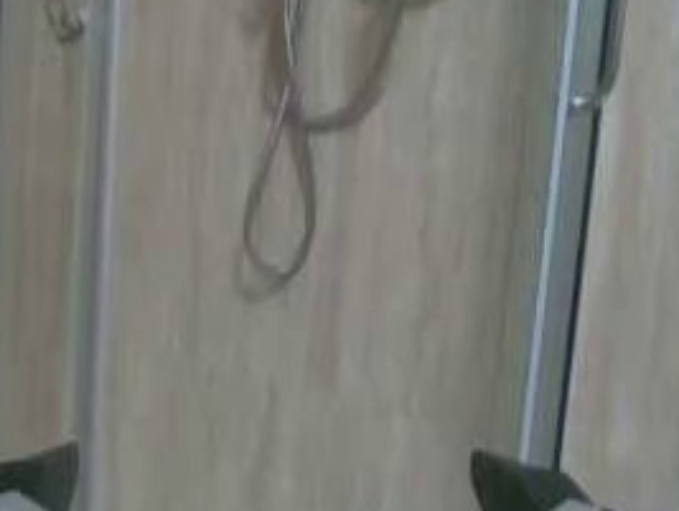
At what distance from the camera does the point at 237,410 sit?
4.931 feet

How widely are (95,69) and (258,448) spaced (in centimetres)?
91.6

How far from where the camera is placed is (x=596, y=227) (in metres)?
1.369

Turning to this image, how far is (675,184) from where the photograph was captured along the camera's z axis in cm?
135.0

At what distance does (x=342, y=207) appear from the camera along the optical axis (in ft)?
4.722

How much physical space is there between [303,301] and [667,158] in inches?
23.72

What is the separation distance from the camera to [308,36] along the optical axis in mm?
1424

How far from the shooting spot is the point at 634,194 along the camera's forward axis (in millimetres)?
1361

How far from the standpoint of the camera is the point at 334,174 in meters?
1.435

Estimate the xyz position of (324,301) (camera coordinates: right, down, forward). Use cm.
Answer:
(-2.8, 5.7, 145.8)

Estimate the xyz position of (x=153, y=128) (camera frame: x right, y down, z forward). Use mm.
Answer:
(-338, -176, 1484)

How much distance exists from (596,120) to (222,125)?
2.296 ft

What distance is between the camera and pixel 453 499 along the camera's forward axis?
144.6 centimetres

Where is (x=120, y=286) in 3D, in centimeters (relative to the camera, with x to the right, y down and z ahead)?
(-40.5, 4.1, 151.3)

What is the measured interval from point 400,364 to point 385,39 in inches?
16.28

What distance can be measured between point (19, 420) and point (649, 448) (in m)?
1.040

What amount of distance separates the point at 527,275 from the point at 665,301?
48.0 cm

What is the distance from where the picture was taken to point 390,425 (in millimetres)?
1455
